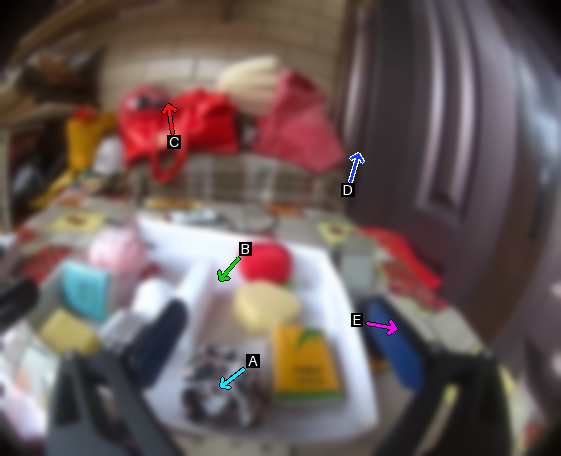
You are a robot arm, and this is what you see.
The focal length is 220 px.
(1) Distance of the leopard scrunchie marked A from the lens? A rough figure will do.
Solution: Looking through the camera, the leopard scrunchie marked A is about 112 mm away.
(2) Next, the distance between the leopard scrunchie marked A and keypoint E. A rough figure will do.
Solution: The 3D distance between the leopard scrunchie marked A and keypoint E comes to 110 mm.
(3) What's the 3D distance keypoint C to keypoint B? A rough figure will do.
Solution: The vector from keypoint C to keypoint B has a length of 736 mm.
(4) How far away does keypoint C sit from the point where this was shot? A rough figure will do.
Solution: From where the picture was taken, keypoint C is about 622 mm away.
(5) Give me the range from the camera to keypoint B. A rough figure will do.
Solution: The camera sees keypoint B at a depth of 261 mm.
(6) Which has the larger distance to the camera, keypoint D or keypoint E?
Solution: Out of keypoint D and keypoint E, the one further from the camera is keypoint D.
